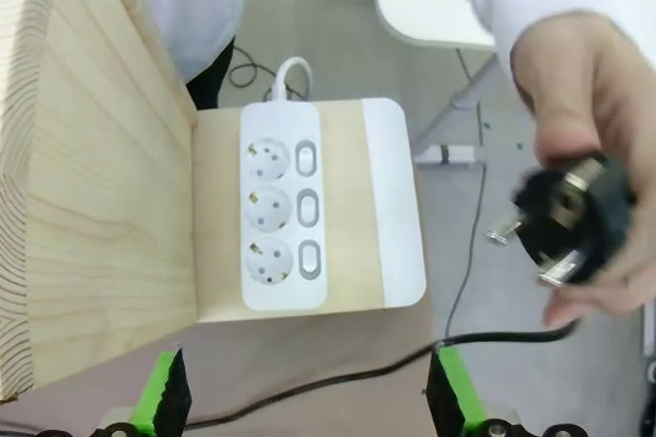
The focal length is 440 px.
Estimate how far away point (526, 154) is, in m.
1.397
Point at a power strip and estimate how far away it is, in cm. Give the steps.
Location: (281, 164)
Edge pixels: (276, 101), (286, 310)
Apparent size = sqrt((286 - 276)^2 + (310 - 101)^2) = 209 px
True size ≈ 17.7 cm
Distance from the camera = focal length * true size / apparent size = 440 * 17.7 / 209 = 37.3 cm
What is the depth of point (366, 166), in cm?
40.6
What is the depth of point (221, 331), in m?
0.432
